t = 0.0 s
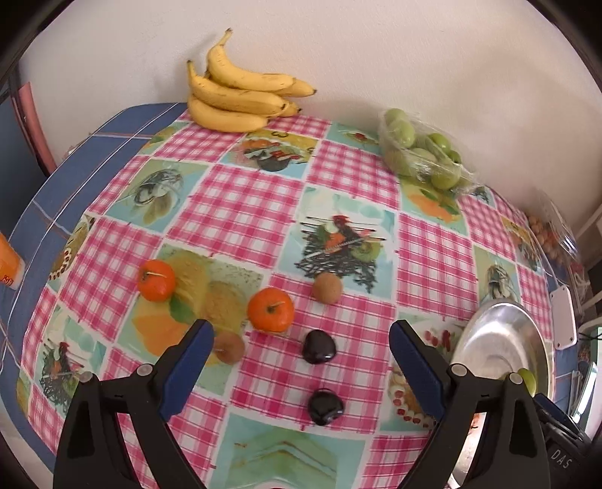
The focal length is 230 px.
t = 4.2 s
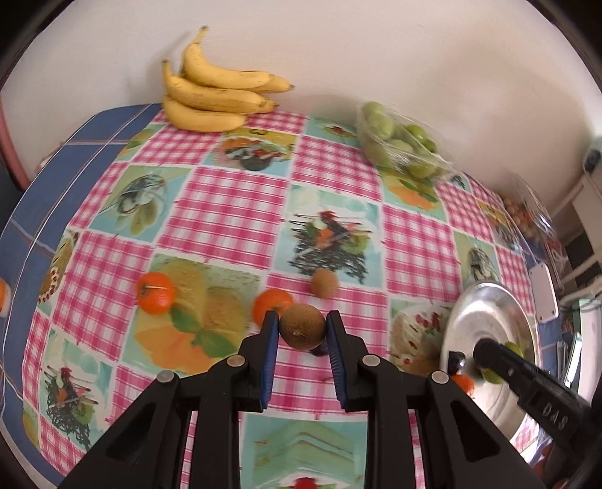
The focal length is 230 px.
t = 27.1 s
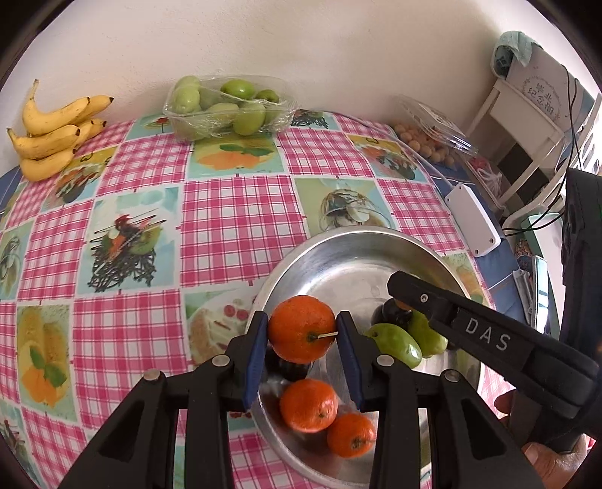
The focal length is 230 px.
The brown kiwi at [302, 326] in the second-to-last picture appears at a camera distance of eleven centimetres.
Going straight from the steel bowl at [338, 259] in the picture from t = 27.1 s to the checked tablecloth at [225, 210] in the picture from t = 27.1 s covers twelve centimetres.
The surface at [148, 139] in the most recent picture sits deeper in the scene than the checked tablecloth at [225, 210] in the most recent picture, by four centimetres.
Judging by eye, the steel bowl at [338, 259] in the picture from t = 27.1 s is twenty-one centimetres from the camera.
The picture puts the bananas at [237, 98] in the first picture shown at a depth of twenty-nine centimetres.
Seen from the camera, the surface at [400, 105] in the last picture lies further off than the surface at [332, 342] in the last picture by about twenty-five centimetres.
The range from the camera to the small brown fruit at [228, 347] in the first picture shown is sixteen centimetres.
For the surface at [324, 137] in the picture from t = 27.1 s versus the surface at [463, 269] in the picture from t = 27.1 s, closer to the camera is the surface at [463, 269] in the picture from t = 27.1 s.
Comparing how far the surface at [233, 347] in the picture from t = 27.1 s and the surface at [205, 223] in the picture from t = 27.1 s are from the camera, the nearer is the surface at [233, 347] in the picture from t = 27.1 s.
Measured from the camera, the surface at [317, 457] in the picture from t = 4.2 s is fourteen centimetres away.
